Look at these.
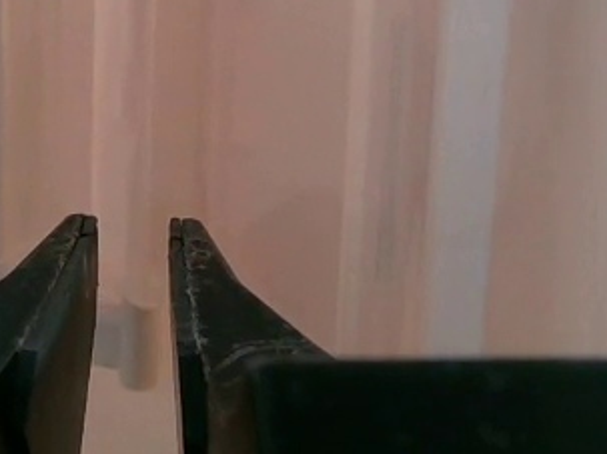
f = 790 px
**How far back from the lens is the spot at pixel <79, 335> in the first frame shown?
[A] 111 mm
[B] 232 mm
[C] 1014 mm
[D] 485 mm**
[A] 111 mm

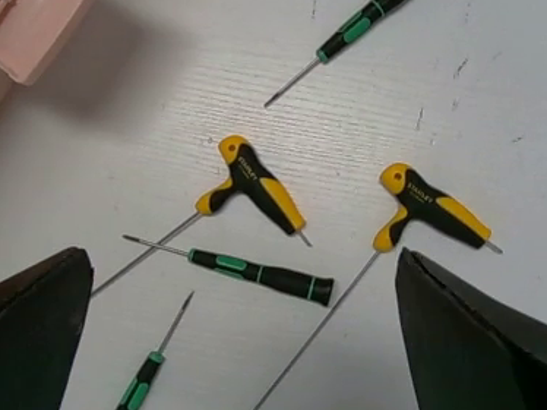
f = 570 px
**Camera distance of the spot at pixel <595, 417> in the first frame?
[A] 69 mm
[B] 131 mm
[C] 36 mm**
[C] 36 mm

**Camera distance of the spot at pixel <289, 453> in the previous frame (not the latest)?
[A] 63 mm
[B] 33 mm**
[B] 33 mm

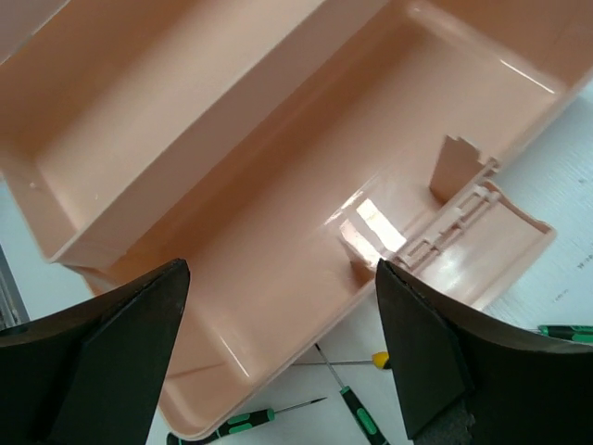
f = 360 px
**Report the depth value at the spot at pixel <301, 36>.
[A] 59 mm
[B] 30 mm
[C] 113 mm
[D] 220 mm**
[D] 220 mm

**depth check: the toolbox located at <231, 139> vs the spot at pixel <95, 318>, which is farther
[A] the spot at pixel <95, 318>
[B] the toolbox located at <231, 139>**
[B] the toolbox located at <231, 139>

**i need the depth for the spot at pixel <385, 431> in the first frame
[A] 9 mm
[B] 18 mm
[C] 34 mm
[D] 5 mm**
[C] 34 mm

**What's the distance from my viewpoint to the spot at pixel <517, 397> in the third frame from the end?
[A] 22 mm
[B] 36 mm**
[B] 36 mm

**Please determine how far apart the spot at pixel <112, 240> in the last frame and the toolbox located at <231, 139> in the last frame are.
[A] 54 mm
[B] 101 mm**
[B] 101 mm

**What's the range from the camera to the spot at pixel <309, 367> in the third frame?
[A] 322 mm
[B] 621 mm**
[A] 322 mm

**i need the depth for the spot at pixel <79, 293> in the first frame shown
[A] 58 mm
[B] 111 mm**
[B] 111 mm

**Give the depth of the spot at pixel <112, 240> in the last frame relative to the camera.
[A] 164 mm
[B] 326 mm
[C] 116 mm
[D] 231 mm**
[D] 231 mm

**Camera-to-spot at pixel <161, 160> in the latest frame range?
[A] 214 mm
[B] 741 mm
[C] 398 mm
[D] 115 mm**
[A] 214 mm

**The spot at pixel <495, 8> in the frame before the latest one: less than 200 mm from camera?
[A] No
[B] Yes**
[A] No

